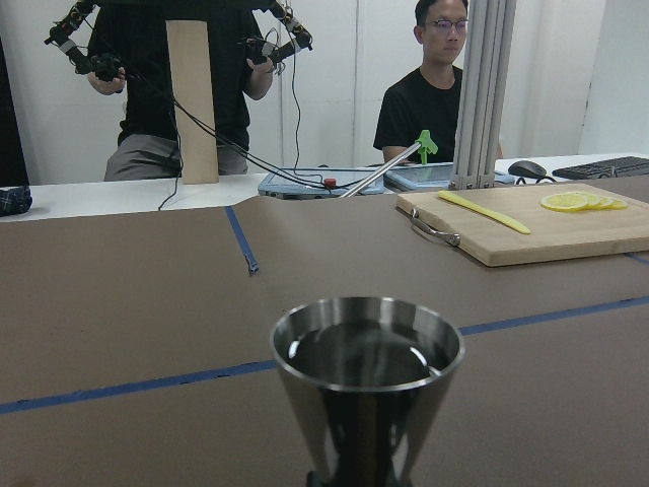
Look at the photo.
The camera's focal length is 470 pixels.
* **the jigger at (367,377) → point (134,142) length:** 1.490m
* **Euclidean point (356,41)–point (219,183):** 1.658m
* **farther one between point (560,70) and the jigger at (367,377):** Point (560,70)
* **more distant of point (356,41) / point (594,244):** Point (356,41)
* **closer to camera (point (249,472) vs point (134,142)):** Point (249,472)
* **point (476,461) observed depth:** 0.245m
